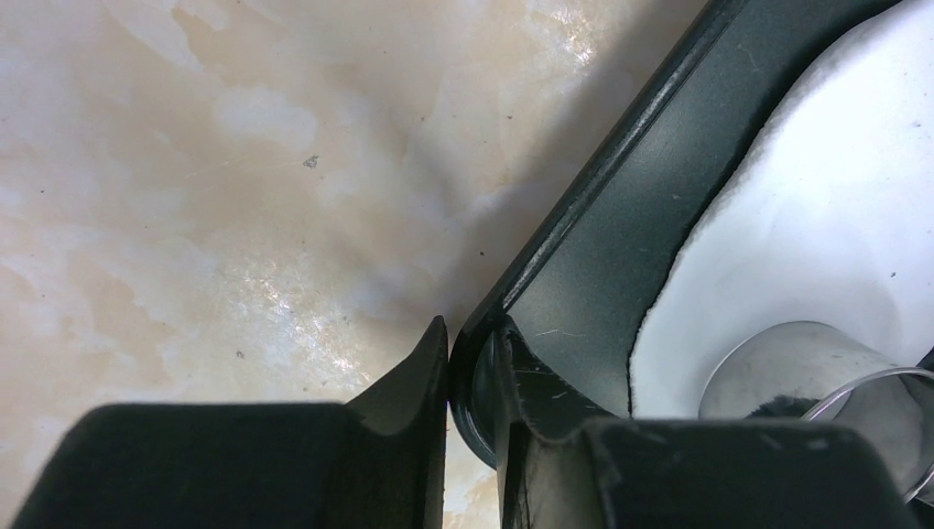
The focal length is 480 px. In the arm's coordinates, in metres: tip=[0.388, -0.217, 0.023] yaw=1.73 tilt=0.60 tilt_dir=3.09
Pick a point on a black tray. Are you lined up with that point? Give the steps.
Black tray: pixel (582, 281)
Spot straight below the gripper: (474, 326)
Offset right in the picture ≈ 0.036 m
Offset up in the picture ≈ 0.011 m
Picture right, in the arm's axes = (cos(yaw), sin(yaw)) = (cos(1.73), sin(1.73)) = (-0.159, 0.987)
Picture up, in the arm's axes = (-sin(yaw), cos(yaw)) = (-0.987, -0.159)
Move = offset right × picture right + offset up × picture up = 0.036 × (-0.159, 0.987) + 0.011 × (-0.987, -0.159) = (-0.017, 0.034) m
Goal = tip + move = (0.388, -0.217) + (-0.017, 0.034) = (0.371, -0.183) m
Length of the move = √((-0.017)² + 0.034²) = 0.038 m
Lined up (within 0.02 m)? 0.038 ≥ 0.02, so no
